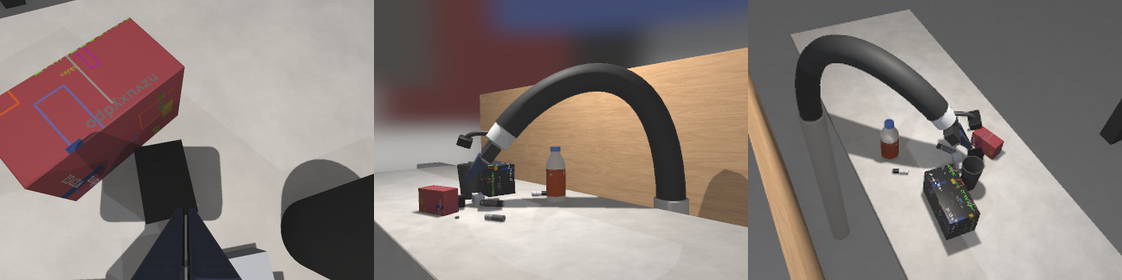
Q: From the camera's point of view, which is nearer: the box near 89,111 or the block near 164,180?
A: box
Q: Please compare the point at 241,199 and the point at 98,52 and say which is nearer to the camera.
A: point at 98,52
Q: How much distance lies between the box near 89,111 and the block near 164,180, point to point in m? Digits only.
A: 0.057
